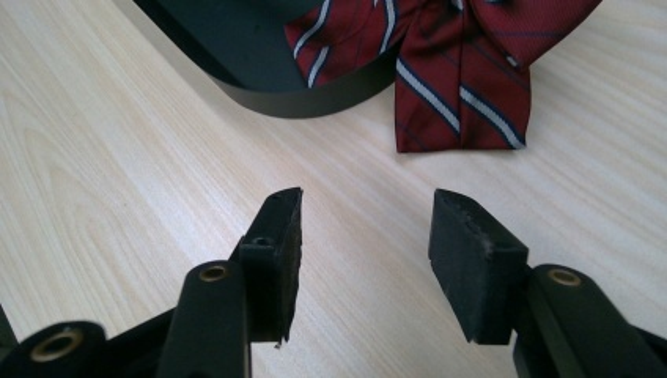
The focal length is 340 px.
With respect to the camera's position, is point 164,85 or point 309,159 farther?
point 164,85

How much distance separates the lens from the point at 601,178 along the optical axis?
15.6 centimetres

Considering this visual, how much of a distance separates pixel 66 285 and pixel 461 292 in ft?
0.73

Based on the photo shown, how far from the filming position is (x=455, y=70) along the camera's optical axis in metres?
0.16

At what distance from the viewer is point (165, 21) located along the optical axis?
0.24 metres

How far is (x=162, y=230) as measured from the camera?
19.5 centimetres

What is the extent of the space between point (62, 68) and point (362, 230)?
9.81 inches

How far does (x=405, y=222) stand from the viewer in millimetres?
168

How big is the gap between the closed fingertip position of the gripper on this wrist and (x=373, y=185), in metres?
0.07

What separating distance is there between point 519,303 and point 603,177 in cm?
12.4

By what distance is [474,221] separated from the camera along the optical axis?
8.0cm

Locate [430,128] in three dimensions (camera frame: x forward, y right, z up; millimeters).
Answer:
(168, 48, 30)

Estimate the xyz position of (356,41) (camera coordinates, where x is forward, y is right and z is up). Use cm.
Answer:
(18.6, 1.3, 8.0)

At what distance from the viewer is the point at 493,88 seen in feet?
0.51

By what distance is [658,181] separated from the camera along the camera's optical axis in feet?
0.49

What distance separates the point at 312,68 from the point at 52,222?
0.19 metres

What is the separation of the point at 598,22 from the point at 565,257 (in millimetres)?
123

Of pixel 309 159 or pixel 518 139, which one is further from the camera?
pixel 309 159

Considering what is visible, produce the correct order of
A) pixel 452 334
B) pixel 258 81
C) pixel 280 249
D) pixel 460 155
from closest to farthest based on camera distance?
1. pixel 280 249
2. pixel 452 334
3. pixel 460 155
4. pixel 258 81

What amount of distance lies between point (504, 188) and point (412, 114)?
0.06 meters

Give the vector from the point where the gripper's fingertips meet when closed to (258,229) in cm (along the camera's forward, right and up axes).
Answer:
(-3.3, -2.6, -0.3)

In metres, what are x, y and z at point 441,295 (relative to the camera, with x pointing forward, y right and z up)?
(0.157, 0.050, -0.049)

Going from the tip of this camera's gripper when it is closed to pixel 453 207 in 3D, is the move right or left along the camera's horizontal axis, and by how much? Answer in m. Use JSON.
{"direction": "right", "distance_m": 0.022}

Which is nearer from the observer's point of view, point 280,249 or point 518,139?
point 280,249

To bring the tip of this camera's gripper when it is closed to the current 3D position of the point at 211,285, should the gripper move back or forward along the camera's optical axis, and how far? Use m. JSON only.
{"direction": "back", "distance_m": 0.047}

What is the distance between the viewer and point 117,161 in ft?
0.70

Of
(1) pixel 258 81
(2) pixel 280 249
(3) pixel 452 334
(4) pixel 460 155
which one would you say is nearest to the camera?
(2) pixel 280 249
